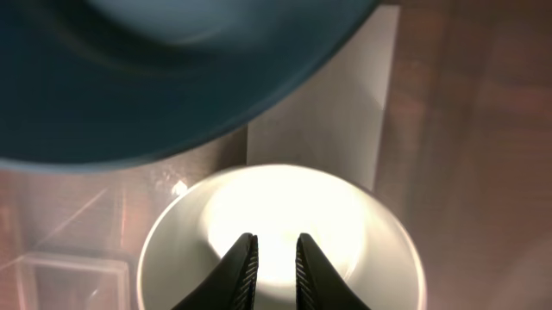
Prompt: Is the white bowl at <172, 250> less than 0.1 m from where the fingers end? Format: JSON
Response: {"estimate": true}

